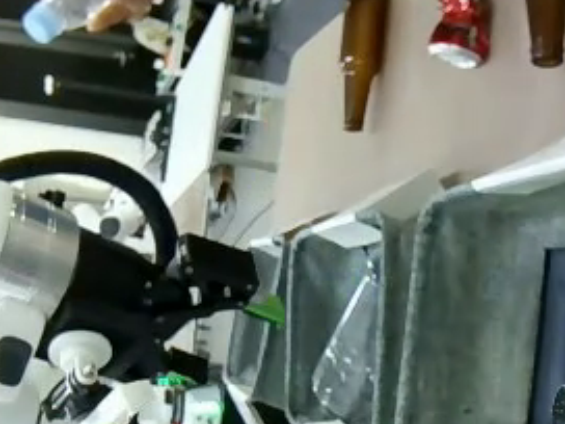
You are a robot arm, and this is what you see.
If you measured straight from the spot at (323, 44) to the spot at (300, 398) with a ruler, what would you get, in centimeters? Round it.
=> Best guess: 61 centimeters.
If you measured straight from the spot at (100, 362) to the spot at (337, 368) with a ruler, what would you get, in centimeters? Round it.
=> Best guess: 41 centimeters.
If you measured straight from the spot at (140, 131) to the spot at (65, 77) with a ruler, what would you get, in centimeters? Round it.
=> Best guess: 67 centimeters.
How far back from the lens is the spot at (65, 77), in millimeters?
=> Its depth is about 5178 millimeters.
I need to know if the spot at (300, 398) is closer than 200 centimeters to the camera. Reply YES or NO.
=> YES
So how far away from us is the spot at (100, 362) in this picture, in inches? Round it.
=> The depth is 17 inches.
